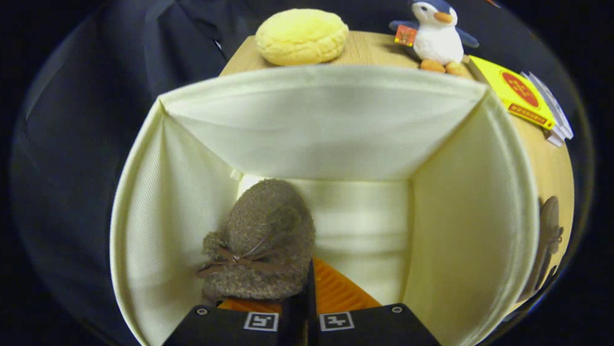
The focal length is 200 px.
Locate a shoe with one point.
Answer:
[262, 239]

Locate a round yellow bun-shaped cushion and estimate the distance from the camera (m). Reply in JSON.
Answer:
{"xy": [301, 35], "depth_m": 0.238}

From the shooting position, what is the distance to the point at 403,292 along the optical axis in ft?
0.552

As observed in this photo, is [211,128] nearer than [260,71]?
No

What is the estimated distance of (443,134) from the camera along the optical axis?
0.120 m

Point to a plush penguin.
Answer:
(435, 33)

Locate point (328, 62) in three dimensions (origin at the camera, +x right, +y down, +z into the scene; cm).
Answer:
(4.1, -23.7, 32.0)

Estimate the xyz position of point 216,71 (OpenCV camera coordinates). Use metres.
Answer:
(-0.352, -0.460, 0.638)

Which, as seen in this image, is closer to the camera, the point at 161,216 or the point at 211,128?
the point at 161,216

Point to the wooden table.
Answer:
(552, 165)

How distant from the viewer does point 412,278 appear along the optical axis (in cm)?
16.5

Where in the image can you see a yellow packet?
(518, 97)

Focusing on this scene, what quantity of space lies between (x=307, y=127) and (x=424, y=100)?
7.6 centimetres

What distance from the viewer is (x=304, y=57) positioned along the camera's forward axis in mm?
276

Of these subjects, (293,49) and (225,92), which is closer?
(225,92)

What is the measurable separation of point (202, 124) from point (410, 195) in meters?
0.225

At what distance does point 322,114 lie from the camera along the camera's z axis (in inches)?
4.60

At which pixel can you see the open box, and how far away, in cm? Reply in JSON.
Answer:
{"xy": [326, 129], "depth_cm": 13.2}

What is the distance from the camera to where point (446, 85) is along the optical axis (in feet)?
0.247

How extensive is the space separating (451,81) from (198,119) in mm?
158

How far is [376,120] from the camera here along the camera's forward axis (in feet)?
0.382

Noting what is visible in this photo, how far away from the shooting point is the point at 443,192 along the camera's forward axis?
5.57 inches

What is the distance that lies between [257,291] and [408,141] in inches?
6.03
